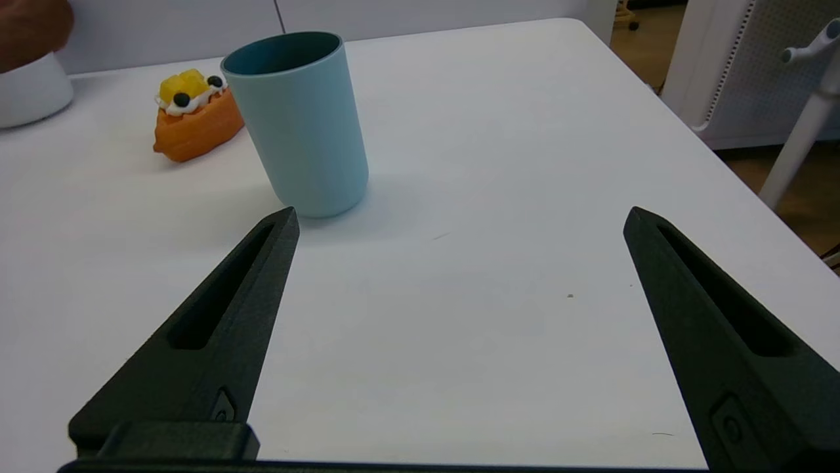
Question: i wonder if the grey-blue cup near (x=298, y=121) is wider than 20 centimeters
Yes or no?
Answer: No

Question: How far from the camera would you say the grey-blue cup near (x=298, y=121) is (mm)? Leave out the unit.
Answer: 289

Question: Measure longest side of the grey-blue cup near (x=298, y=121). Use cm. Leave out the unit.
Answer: 14.1

